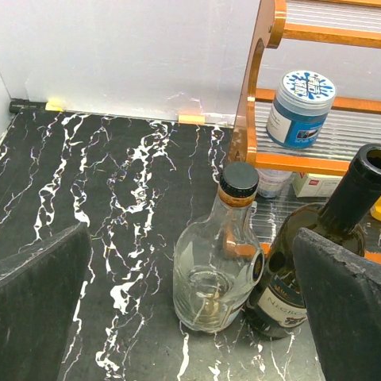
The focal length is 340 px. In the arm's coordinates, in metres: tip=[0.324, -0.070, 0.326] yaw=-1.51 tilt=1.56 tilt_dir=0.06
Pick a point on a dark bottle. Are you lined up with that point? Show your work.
Dark bottle: pixel (332, 230)
Spot straight below the gripper: (168, 380)
Error right in the picture ≈ 0.118 m
Error up in the picture ≈ 0.065 m
Picture right, in the arm's axes = (cos(yaw), sin(yaw)) = (cos(-1.51), sin(-1.51)) = (0.061, -0.998)
Picture up, in the arm's axes = (-sin(yaw), cos(yaw)) = (0.998, 0.061)
Move = error right × picture right + error up × picture up = 0.118 × (0.061, -0.998) + 0.065 × (0.998, 0.061) = (0.072, -0.114) m
Goal = tip + move = (0.324, -0.070) + (0.072, -0.114) = (0.396, -0.184) m
Distance to move = √(0.072² + (-0.114)²) = 0.135 m
Lined up (within 0.02 m)? 0.135 ≥ 0.02, so no
